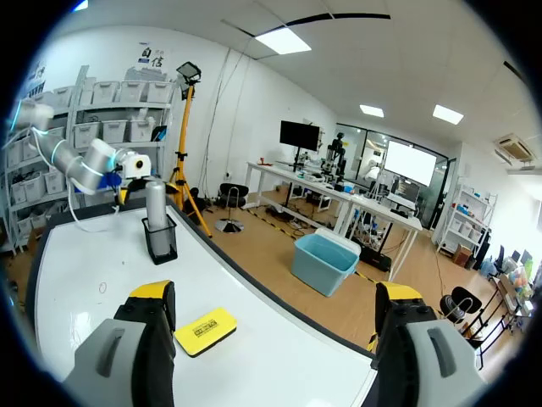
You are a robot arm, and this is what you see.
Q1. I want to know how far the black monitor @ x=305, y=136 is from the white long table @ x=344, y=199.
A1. 114.1 cm

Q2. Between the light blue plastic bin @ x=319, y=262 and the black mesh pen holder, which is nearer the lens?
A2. The black mesh pen holder

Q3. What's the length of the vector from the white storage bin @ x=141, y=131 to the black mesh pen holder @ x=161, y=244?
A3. 172.3 cm

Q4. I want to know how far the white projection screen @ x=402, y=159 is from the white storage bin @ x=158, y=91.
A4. 272.3 cm

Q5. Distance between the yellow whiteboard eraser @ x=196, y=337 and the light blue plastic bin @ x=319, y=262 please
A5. 123.4 cm

